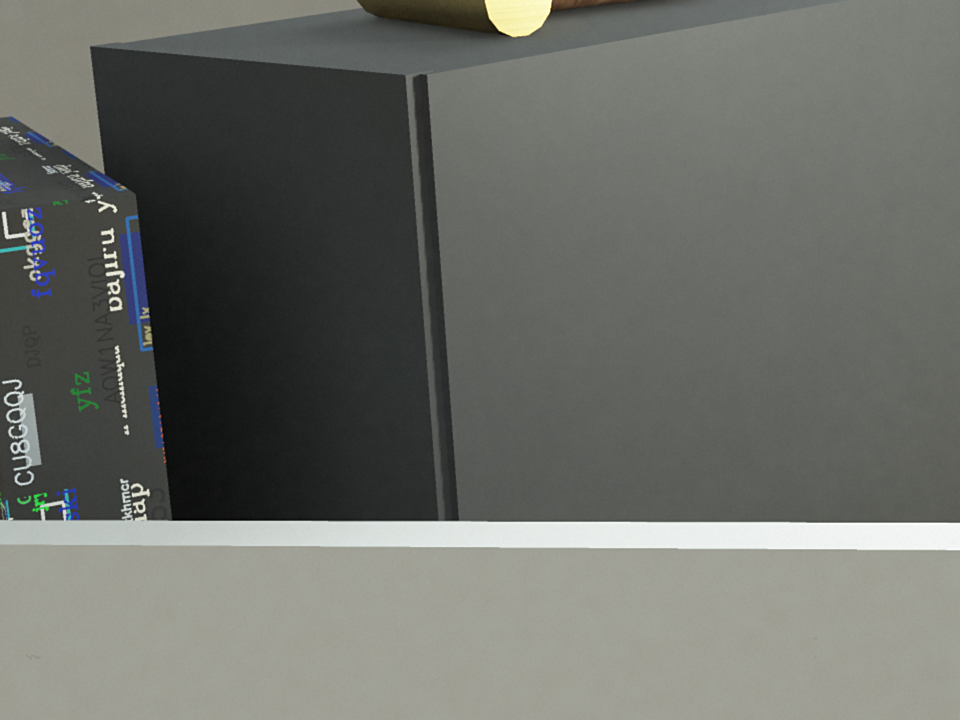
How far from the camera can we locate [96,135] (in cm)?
406.0

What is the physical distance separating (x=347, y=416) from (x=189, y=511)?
0.409 ft

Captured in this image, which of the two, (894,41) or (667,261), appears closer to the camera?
(667,261)

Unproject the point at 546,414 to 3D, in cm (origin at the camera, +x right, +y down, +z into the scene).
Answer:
(2.3, 1.9, 69.1)

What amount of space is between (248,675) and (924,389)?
359 mm

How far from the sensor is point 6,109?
12.954ft

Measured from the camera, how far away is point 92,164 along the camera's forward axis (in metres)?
4.067

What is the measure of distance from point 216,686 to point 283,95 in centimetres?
20.7

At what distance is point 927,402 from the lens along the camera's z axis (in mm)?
835

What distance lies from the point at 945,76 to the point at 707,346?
0.163m

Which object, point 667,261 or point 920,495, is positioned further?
point 920,495

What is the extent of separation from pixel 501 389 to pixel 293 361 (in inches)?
3.28

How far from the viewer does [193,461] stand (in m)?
0.783

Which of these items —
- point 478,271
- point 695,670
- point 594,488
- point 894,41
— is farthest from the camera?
point 894,41

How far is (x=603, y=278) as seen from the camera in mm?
699

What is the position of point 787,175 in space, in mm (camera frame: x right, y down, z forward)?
(114, -68, 754)

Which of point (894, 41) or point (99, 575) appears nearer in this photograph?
point (99, 575)

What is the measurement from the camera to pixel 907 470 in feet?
2.734

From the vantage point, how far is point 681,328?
2.392ft

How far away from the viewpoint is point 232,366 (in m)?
0.747

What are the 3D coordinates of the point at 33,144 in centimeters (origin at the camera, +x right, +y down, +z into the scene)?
(-16.4, -7.9, 74.8)

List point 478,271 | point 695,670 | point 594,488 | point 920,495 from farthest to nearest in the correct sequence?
point 920,495, point 594,488, point 478,271, point 695,670

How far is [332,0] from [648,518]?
3668mm
